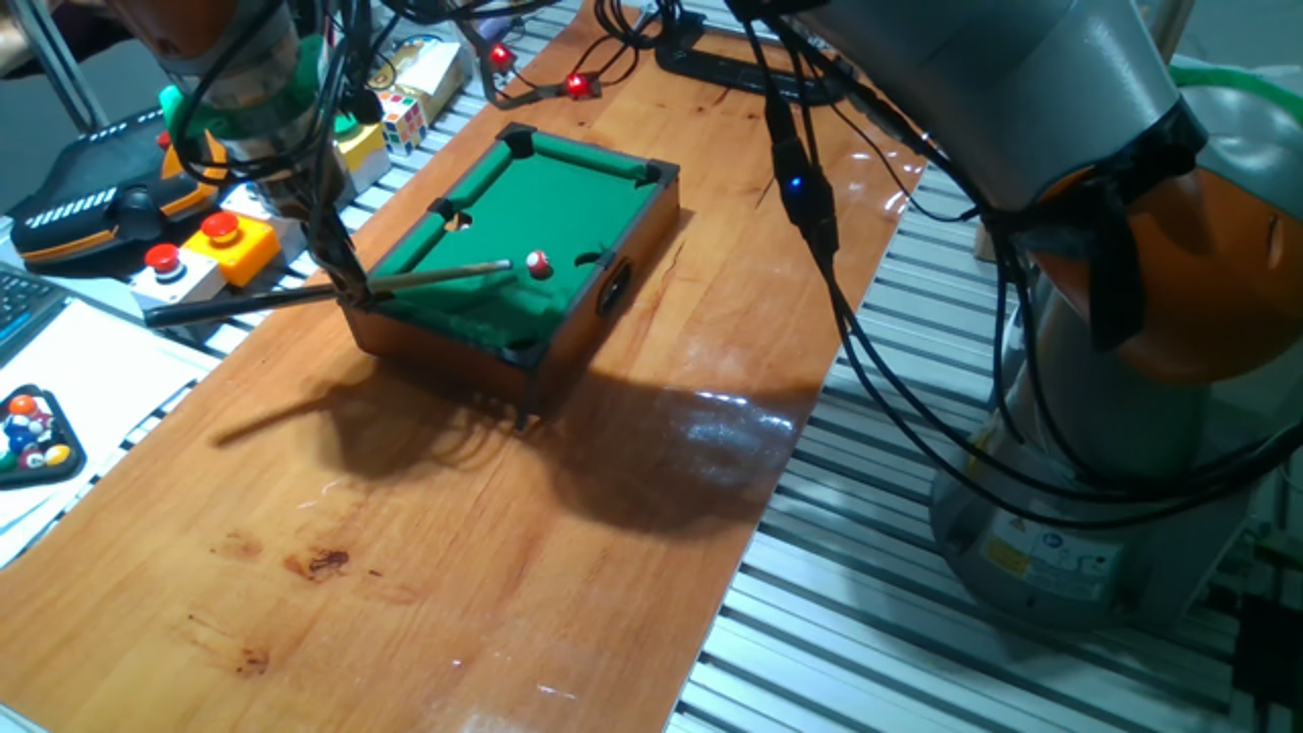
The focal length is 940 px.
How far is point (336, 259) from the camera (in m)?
0.81
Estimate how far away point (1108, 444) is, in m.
0.65
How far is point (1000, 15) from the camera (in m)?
0.47
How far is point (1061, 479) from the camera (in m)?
0.68
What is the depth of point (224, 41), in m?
0.66
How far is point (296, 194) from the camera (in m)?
0.78
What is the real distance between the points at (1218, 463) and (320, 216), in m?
0.73
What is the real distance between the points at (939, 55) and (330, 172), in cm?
52.2
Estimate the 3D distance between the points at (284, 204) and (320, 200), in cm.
2.9
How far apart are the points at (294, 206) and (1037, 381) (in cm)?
61.1
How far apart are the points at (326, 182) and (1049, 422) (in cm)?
60.7
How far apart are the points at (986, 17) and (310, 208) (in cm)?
56.2
